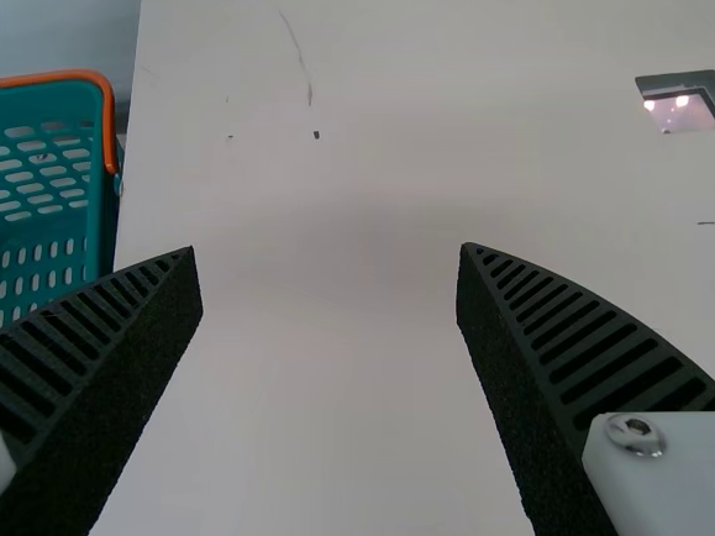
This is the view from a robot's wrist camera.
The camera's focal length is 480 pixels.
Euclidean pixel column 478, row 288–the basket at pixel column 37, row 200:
545 millimeters
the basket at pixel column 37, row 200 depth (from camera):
508 millimeters
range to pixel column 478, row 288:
116 millimeters
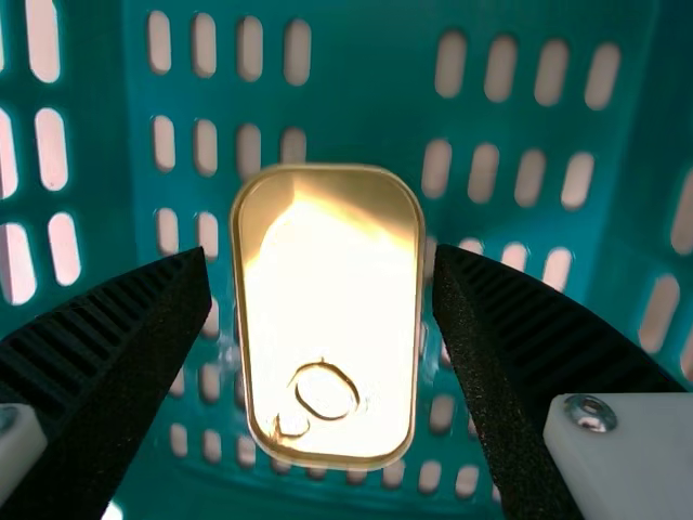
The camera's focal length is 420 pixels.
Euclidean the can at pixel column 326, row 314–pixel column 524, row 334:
62 millimeters
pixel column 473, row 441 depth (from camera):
202 millimeters
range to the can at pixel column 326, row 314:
134 millimeters
